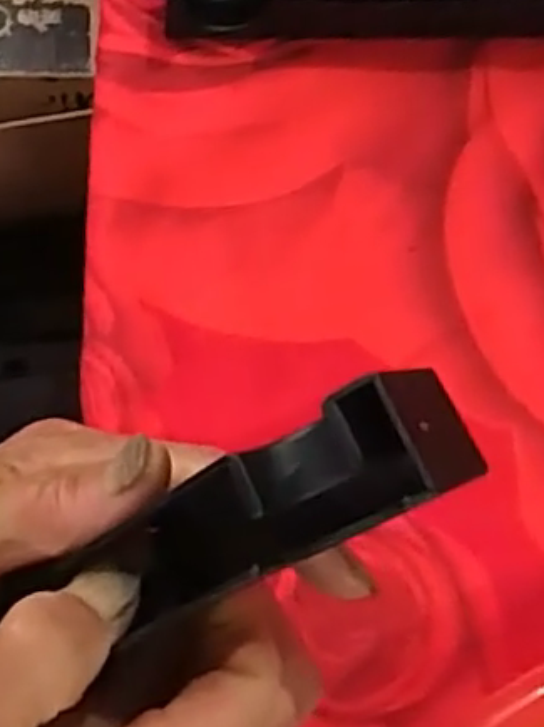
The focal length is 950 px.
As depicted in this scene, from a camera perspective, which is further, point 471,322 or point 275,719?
point 471,322

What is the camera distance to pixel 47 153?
2.267 ft

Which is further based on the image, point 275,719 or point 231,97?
point 231,97

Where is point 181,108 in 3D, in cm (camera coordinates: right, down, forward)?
(-3.5, -10.0, 36.2)

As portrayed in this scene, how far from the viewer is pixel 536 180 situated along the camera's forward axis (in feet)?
1.217

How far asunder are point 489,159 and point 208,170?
4.22 inches

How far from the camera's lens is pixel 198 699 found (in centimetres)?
21.9

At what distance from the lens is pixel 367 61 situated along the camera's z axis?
1.241 ft

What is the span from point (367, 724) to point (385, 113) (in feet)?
0.700

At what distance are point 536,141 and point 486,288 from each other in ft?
0.214

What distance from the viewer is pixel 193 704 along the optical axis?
0.716ft

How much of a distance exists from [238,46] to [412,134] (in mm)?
77

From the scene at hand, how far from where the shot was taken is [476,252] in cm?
36.1

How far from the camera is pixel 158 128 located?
358 mm

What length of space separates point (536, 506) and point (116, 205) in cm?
17.8

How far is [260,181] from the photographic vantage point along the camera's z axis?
0.358 m

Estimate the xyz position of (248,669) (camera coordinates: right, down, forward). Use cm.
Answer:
(-0.6, 6.6, 22.5)

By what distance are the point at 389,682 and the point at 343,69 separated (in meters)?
0.221

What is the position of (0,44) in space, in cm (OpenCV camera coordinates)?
(-21.2, -25.0, 70.1)

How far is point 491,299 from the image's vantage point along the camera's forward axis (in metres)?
0.358

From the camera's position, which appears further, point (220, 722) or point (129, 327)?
point (129, 327)
